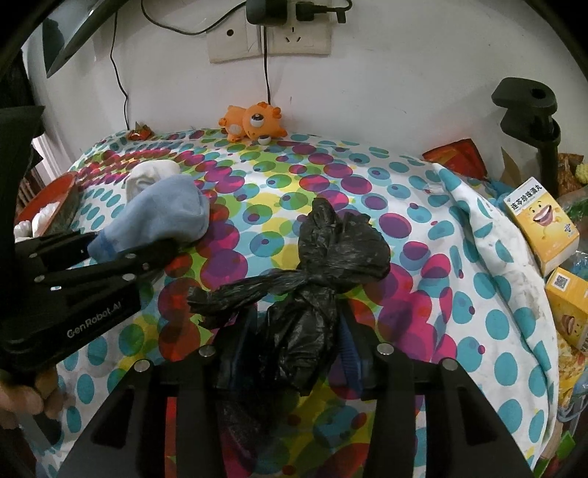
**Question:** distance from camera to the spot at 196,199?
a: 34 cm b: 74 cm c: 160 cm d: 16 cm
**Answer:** d

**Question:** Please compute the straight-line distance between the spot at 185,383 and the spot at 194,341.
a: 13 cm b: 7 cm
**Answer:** b

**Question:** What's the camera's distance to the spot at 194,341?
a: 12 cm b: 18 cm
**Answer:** a

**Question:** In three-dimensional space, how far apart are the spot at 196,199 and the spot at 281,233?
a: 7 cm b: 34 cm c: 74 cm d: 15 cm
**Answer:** a

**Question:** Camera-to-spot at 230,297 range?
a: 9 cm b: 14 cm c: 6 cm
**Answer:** a

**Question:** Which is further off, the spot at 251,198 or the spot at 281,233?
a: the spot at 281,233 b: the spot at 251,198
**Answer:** b

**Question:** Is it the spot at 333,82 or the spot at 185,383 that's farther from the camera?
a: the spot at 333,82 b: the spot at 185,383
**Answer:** a

